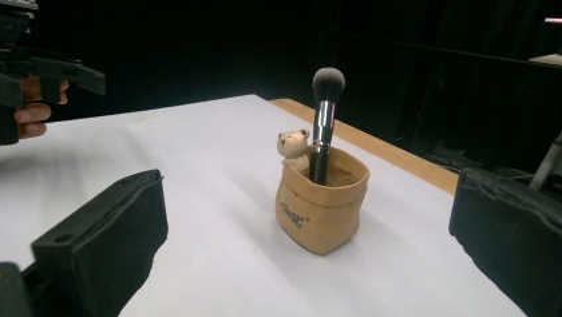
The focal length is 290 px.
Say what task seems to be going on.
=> A gripper seems to be either placing a makeup brush in a holder or about to take it out.
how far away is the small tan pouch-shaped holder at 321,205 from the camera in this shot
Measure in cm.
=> 24.2 cm.
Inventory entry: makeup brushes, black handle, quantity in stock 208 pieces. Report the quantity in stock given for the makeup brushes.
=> The quantity in stock is 208 pieces.
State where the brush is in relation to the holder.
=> The brush is standing upright in the tan holder, next to the bear figure on its rim.
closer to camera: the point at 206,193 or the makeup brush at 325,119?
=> The makeup brush at 325,119.
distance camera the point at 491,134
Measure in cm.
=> 174.8 cm.
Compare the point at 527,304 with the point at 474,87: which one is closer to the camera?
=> The point at 527,304.
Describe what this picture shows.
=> A makeup brush stands in a small tan pouch-shaped holder with a bear figure on its rim, on a white tabletop, with dark gripper fingers at the edges of the view and part of a hand at the left.
